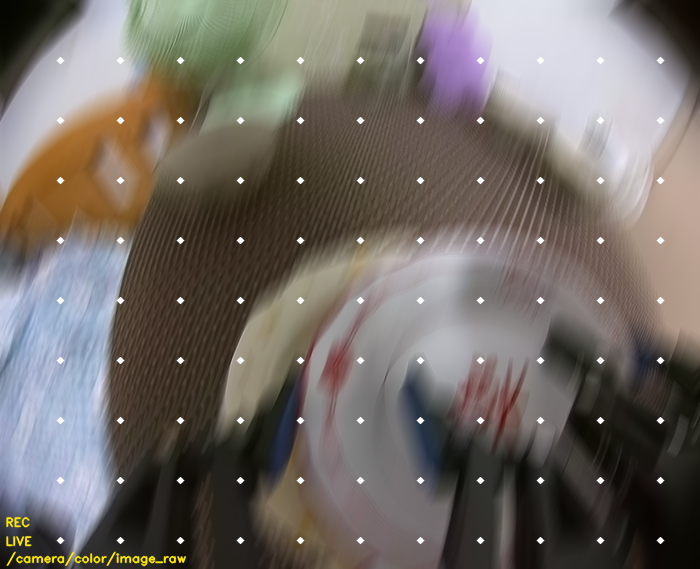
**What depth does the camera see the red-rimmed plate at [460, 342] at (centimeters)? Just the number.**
13.0

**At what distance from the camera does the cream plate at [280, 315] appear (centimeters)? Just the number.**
14.7

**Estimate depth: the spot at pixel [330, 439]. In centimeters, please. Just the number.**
9.2

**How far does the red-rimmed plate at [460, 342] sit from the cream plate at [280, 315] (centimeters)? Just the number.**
9.8

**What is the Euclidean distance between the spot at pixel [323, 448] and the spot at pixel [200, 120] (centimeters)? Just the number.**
50.5

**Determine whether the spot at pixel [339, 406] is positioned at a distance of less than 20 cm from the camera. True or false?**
true

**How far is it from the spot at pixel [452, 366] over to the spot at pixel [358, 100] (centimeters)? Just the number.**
43.8

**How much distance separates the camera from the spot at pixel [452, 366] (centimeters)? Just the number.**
12.6

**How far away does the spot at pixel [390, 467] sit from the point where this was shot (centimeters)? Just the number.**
10.1

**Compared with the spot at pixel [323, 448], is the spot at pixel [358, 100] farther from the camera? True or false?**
true

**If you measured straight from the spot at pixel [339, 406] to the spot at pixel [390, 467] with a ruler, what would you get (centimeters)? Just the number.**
3.8

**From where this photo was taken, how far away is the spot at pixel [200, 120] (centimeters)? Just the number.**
32.6

